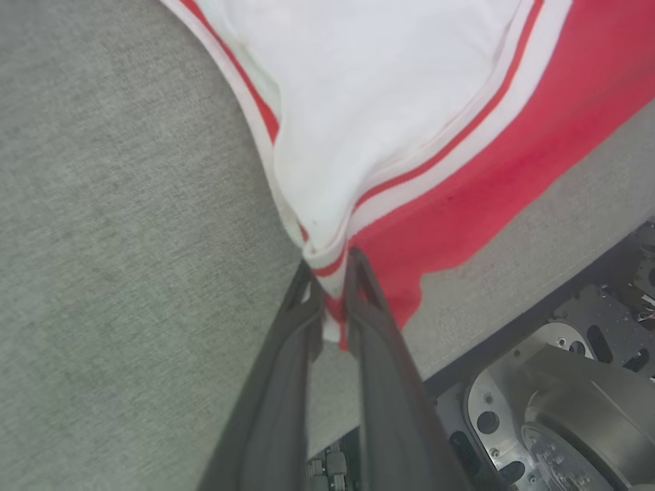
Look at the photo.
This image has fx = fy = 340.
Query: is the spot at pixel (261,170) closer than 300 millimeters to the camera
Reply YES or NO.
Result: YES.
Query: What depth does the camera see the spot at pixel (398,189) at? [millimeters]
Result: 130 millimeters.
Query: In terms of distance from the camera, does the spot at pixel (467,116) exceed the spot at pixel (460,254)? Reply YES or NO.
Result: NO.
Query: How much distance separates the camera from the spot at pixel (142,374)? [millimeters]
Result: 134 millimeters.
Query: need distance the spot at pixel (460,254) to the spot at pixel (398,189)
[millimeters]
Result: 46 millimeters.
